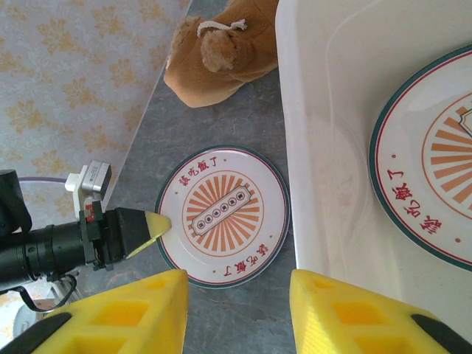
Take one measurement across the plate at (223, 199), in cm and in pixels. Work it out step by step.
Real span ≈ 18.8 cm
Edges: (219, 146), (226, 287)
Apparent span = √((226 - 219)² + (287 - 146)²) = 141 px
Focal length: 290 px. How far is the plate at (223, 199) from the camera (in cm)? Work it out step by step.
Depth = focal length · real span / apparent span = 290 · 18.8 / 141 = 38.7 cm
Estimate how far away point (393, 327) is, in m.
0.059
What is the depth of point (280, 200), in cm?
34.2
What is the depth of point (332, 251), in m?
0.145
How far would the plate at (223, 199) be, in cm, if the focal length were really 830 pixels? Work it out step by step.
Depth = focal length · real span / apparent span = 830 · 18.8 / 141 = 110.7 cm
